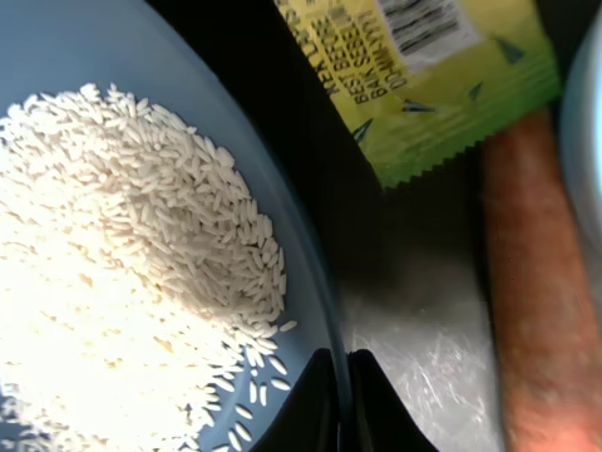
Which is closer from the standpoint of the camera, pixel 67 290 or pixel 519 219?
pixel 519 219

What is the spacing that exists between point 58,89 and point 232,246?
7.0 centimetres

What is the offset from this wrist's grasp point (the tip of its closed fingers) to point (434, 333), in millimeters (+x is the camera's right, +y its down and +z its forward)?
(33, -1, 27)

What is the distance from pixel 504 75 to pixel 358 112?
0.116 ft

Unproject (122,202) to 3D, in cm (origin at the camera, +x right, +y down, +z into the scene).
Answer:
(-5.4, -0.7, 12.8)

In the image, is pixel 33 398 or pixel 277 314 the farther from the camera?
pixel 33 398

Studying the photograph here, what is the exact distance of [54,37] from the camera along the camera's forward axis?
121 mm

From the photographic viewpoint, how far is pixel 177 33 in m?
0.121

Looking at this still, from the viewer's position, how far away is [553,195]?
93 millimetres

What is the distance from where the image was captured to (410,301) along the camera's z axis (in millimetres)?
123

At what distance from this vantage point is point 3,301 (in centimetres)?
14.6

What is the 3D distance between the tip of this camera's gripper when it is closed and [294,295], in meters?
0.029

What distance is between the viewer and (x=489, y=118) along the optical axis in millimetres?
84

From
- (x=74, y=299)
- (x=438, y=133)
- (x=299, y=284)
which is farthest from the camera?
(x=74, y=299)

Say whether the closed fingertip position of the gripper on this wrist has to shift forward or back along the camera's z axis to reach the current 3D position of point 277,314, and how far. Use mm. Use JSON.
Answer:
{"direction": "forward", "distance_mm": 26}

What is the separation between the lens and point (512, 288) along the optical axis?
9.7 centimetres

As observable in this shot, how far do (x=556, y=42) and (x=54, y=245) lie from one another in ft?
0.525

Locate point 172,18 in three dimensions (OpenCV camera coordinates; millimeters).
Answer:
(-37, -61, 122)

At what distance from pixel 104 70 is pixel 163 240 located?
2.03 inches

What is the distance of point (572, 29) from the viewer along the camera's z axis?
10.0cm

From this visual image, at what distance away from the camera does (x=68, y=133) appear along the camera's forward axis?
0.426ft

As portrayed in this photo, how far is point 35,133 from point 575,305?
0.526 ft

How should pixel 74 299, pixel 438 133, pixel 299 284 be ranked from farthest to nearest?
pixel 74 299 → pixel 299 284 → pixel 438 133

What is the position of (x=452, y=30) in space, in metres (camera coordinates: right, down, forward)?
(0.032, -0.041, 0.083)

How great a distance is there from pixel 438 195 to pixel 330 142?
0.116 feet

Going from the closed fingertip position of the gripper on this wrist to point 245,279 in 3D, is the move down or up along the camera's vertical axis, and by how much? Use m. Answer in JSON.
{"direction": "up", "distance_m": 0.018}

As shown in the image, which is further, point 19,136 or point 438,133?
point 19,136
